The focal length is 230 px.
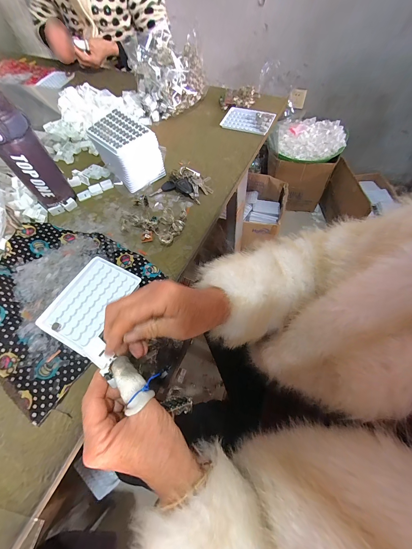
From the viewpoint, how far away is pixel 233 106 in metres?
0.660

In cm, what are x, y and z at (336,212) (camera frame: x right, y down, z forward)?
(70.4, -33.7, 126.1)

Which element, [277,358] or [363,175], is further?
[363,175]

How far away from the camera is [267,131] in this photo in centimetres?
59.1

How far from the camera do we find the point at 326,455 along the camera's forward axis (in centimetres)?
19.9

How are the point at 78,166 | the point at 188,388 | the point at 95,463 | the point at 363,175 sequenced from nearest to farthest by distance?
the point at 95,463 → the point at 78,166 → the point at 188,388 → the point at 363,175

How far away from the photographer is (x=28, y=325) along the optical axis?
36.5 centimetres

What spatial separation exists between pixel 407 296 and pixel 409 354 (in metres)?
0.048

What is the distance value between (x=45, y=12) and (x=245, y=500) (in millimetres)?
1530

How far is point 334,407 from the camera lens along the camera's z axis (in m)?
0.238

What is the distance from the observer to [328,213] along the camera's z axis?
1.273 m

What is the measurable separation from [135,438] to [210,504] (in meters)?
0.081

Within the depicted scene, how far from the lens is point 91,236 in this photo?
17.82 inches

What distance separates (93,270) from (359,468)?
1.283 feet

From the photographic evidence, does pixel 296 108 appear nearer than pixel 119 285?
No

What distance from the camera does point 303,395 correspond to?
11.12 inches

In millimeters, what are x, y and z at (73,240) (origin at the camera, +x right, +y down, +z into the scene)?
(-255, -65, 448)

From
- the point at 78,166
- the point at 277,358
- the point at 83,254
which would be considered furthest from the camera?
the point at 78,166

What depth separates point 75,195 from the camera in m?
0.517

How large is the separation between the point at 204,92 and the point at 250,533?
918mm

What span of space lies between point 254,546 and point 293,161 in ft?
4.187

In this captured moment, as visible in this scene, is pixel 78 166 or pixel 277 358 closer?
pixel 277 358

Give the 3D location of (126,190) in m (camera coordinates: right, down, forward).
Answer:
(-0.179, -0.188, 0.524)
